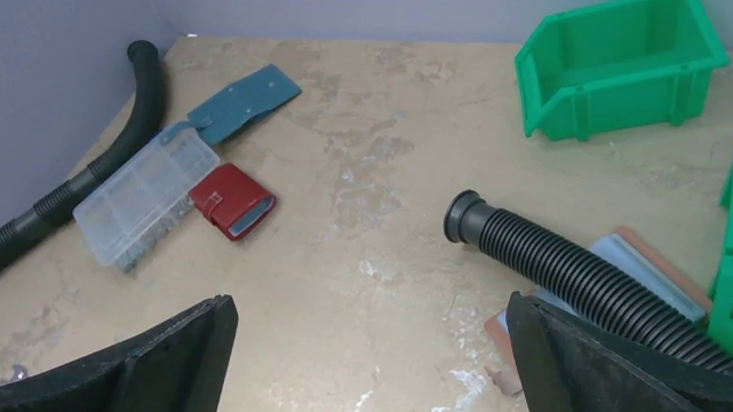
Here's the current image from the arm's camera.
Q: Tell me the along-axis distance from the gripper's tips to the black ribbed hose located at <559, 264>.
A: About 17.4 cm
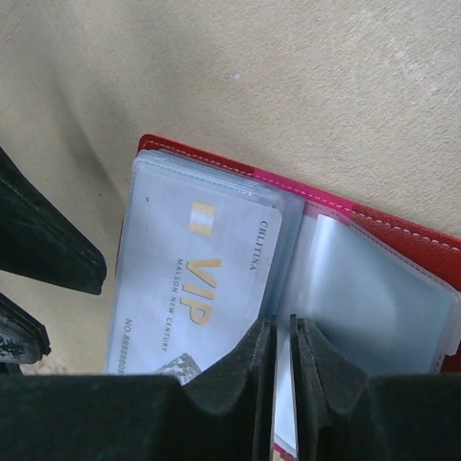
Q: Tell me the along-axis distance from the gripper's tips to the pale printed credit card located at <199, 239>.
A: About 2.3 cm
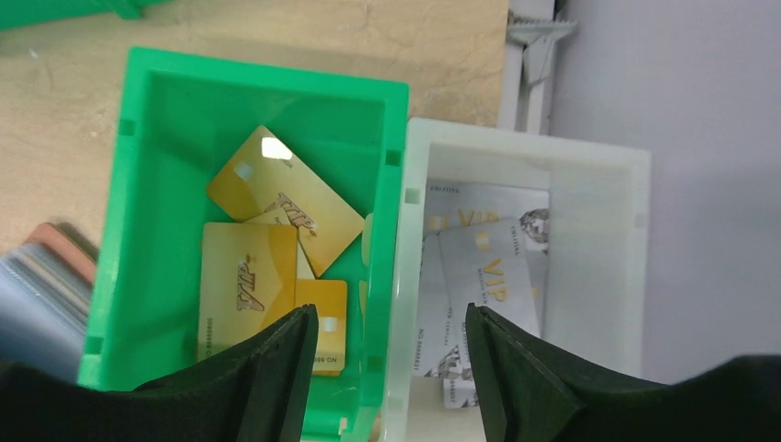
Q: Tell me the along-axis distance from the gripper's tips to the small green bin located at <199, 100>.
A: About 9.8 cm
